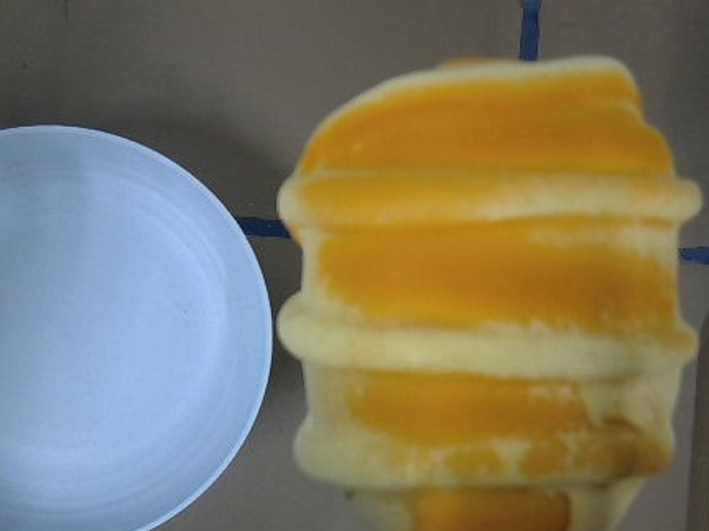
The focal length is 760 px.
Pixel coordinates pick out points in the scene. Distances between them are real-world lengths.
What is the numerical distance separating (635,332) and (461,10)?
13.14 inches

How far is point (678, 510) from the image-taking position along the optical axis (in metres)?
0.445

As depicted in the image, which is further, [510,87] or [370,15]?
[370,15]

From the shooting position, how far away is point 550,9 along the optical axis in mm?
403

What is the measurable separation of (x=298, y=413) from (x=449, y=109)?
0.356 metres

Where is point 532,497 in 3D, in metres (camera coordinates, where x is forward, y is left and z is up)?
(0.106, -0.025, -0.033)

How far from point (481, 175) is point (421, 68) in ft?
1.045

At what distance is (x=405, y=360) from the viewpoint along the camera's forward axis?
0.108m

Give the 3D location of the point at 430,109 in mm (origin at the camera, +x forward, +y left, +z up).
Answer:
(113, -11, 23)

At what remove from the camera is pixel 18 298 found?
0.435 m

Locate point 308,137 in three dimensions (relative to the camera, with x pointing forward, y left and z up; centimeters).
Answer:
(42.1, 2.5, 7.0)

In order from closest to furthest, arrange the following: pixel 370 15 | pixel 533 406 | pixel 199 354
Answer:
pixel 533 406, pixel 370 15, pixel 199 354

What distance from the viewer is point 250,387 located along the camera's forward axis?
16.26 inches

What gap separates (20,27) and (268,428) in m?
0.255

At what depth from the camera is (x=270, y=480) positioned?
0.454 m

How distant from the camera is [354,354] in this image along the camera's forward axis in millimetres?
112

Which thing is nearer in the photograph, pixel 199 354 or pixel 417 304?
pixel 417 304

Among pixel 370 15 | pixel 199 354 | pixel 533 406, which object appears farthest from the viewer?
pixel 199 354

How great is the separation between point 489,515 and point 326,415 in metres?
0.029

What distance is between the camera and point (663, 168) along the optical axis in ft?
0.361

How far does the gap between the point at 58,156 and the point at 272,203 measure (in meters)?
0.111

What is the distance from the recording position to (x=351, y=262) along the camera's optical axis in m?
0.114

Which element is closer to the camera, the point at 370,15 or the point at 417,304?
the point at 417,304
